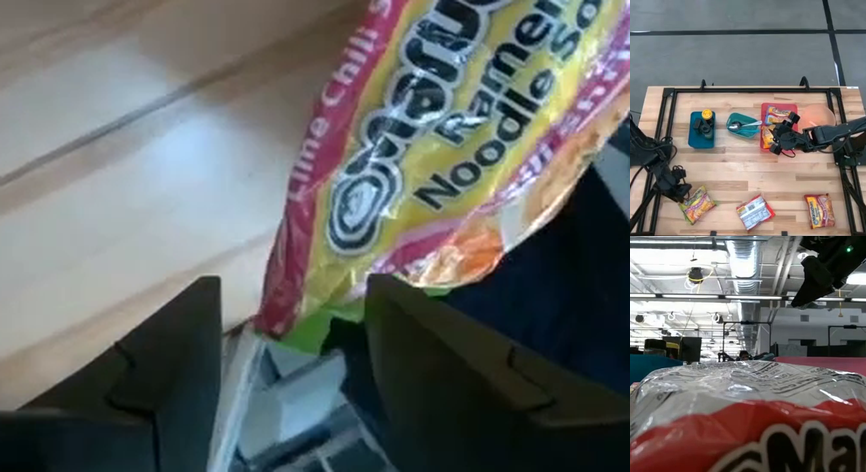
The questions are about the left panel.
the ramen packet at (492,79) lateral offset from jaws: right 3.9 cm
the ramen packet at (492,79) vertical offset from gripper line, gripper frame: up 4.1 cm
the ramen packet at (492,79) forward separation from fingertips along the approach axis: 1.8 cm
